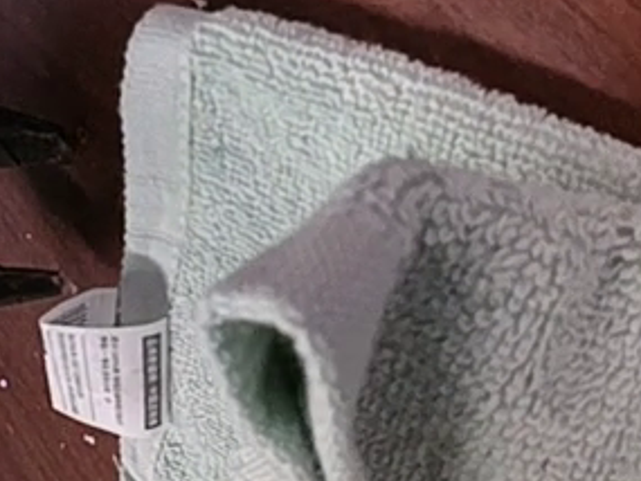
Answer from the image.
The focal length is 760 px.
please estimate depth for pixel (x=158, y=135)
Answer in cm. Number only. 13.5
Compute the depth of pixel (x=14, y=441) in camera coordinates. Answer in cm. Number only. 24.5
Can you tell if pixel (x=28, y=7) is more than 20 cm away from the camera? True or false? False
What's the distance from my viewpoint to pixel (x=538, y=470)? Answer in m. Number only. 0.097
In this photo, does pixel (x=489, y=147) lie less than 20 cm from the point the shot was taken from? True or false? True
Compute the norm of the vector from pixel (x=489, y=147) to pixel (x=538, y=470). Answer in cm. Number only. 4.4
